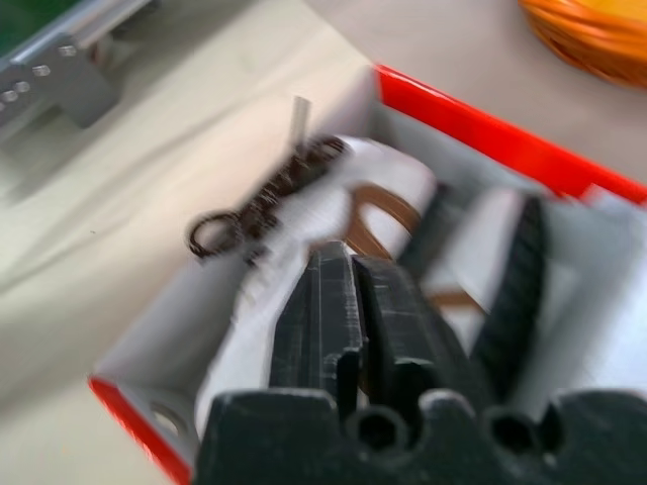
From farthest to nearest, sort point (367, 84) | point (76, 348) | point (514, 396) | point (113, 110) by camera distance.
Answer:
point (113, 110) → point (76, 348) → point (367, 84) → point (514, 396)

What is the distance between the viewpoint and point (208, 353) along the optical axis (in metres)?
0.189

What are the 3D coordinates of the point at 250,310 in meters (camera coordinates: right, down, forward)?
(-0.027, 0.027, 0.154)

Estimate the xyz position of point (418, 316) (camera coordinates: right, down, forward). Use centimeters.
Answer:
(1.8, 1.4, 7.3)

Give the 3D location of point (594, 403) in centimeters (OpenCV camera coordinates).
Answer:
(3.8, 2.3, 5.5)

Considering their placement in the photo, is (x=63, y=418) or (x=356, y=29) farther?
(x=356, y=29)

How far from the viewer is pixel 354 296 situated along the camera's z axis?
0.076 meters

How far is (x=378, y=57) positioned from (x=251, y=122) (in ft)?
0.368

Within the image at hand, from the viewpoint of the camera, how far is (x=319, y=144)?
170mm

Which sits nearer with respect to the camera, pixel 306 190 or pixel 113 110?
pixel 306 190

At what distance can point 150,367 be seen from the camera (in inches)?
6.40

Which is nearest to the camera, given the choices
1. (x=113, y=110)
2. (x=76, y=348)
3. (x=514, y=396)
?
(x=514, y=396)

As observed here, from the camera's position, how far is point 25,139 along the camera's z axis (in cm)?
31.6

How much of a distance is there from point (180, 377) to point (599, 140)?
285 mm

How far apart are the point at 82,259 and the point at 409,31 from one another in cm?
29.8

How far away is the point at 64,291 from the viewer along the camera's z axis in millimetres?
260

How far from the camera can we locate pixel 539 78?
0.282 metres

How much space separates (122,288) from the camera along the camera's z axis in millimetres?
255

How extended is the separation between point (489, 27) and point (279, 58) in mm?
166

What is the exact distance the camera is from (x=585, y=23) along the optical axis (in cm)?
21.7

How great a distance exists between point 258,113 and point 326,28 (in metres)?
0.100

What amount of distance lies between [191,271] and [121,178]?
0.565ft

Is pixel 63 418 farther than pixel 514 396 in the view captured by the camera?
Yes
